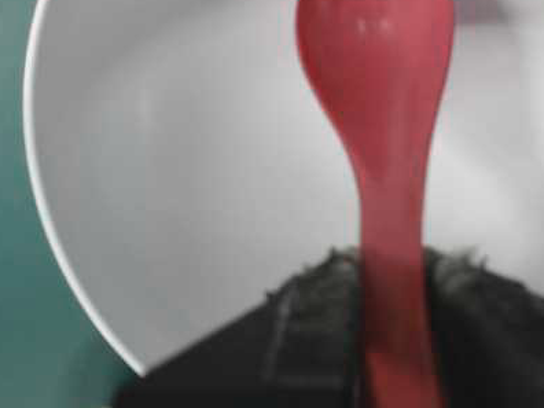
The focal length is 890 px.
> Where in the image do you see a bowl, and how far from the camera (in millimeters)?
x=157, y=166, 226 mm
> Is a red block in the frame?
no
